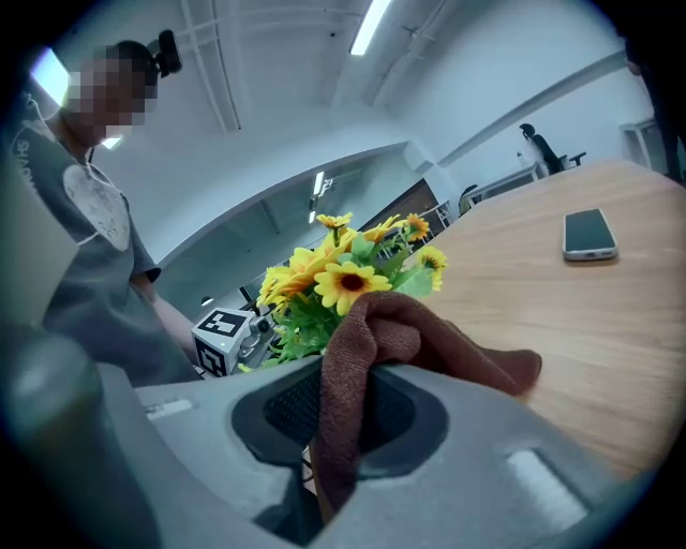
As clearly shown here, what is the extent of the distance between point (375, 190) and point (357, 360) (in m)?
5.05

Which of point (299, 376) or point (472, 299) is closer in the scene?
point (299, 376)

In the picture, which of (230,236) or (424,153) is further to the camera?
(230,236)

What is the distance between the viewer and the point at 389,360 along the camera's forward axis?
0.09m

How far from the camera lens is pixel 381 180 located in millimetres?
3996

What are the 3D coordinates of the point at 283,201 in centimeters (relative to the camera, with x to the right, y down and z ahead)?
(-193.3, -232.6, 462.9)

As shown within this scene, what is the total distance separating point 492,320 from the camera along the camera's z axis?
0.15 m

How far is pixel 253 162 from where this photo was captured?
179.0 centimetres

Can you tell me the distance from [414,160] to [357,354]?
12.276 ft

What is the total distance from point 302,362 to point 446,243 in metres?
0.56

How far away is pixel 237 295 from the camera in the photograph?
18.834 feet

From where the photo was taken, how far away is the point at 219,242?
4.78 meters

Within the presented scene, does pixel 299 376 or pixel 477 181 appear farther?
pixel 477 181

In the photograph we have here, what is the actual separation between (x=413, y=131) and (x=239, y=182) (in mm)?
3242

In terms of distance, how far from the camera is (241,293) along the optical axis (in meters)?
5.80

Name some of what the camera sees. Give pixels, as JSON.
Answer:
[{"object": "brown cloth", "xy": [397, 332]}]

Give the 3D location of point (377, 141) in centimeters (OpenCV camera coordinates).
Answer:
(56.3, -231.3, 228.6)

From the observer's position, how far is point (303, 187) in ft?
14.73
